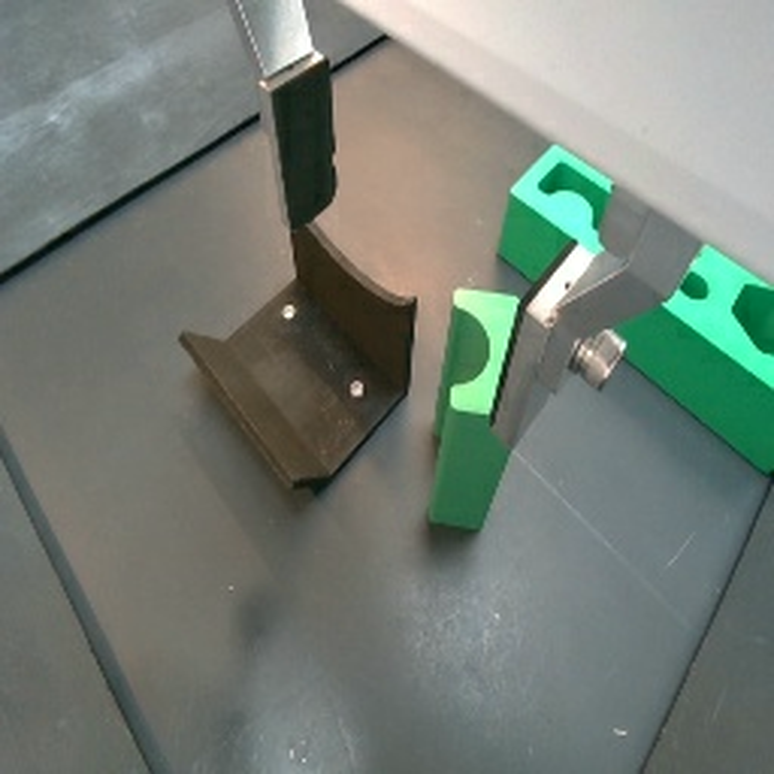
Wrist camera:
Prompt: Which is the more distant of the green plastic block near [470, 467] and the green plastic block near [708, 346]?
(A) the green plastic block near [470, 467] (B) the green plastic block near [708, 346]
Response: (B)

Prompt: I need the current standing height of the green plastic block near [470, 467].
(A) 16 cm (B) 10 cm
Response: (B)

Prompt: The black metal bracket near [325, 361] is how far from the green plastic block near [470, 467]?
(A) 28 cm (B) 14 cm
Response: (B)

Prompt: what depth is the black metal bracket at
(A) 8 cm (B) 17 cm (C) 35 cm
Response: (C)

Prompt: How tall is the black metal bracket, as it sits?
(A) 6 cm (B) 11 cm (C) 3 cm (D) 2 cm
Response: (A)

